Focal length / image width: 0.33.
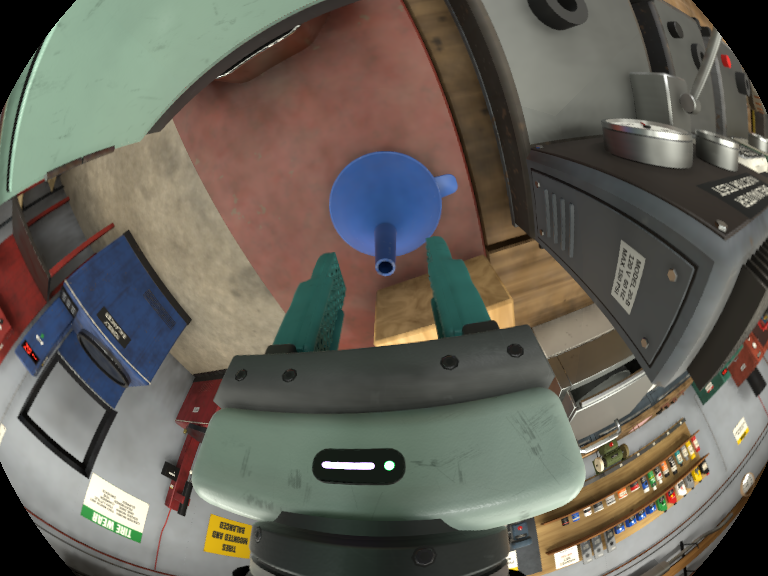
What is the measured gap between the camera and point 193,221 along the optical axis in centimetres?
118.5

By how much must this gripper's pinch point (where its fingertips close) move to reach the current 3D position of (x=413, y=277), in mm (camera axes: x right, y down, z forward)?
(36, 2, 151)

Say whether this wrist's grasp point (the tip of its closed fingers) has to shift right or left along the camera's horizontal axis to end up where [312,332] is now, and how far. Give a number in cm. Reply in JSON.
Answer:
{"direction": "left", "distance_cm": 2.7}

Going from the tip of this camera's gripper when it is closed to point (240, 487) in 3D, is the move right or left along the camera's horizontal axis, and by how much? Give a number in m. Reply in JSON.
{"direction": "left", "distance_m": 0.031}

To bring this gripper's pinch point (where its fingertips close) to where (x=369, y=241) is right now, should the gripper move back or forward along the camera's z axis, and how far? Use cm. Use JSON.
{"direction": "forward", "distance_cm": 6.2}

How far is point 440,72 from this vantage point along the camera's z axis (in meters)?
0.207

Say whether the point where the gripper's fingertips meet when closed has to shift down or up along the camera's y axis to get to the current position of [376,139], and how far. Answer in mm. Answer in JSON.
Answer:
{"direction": "up", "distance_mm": 127}

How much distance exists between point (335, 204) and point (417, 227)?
8.3 cm

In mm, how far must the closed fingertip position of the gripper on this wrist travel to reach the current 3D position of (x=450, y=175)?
141

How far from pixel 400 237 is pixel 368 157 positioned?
0.280 ft

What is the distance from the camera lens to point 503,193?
0.952ft

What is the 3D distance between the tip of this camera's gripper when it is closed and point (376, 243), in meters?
0.023

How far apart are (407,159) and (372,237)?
8.6 cm

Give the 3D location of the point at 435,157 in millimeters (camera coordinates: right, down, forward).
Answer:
(50, -127, 222)

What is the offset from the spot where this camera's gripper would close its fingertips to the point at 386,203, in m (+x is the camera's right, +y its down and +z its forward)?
(0.002, -0.053, 0.041)

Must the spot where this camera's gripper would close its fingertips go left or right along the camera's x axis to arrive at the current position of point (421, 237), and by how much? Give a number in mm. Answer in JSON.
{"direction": "right", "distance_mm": 37}

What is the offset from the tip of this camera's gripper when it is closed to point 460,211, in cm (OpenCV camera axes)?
(8.2, -6.7, 10.1)

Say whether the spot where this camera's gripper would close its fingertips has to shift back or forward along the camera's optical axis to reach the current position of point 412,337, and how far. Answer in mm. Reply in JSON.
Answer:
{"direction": "forward", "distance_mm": 82}

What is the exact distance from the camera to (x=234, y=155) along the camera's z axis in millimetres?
213

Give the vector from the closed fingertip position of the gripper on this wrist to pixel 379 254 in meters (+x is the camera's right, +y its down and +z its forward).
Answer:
(-0.002, -0.006, 0.000)
